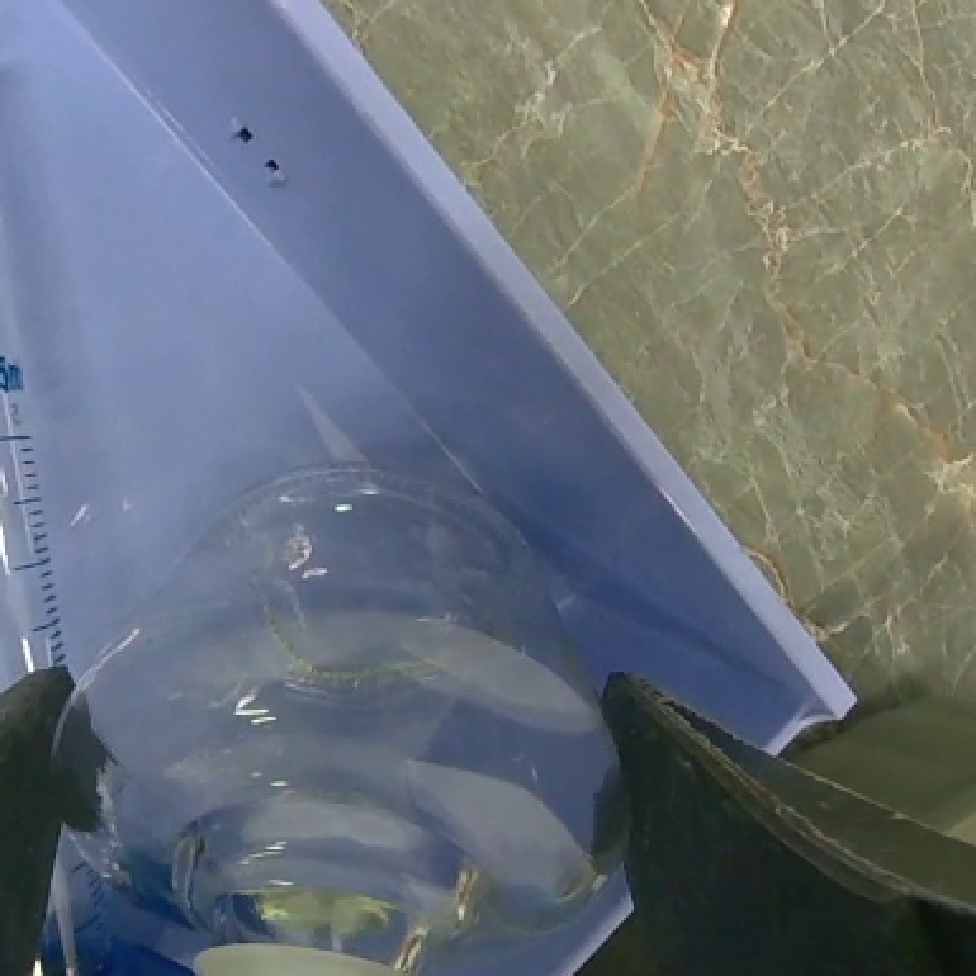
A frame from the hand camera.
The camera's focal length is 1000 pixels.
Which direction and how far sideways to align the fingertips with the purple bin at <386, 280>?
Right by 0.7 centimetres.

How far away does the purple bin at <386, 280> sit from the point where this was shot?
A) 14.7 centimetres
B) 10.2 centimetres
A)

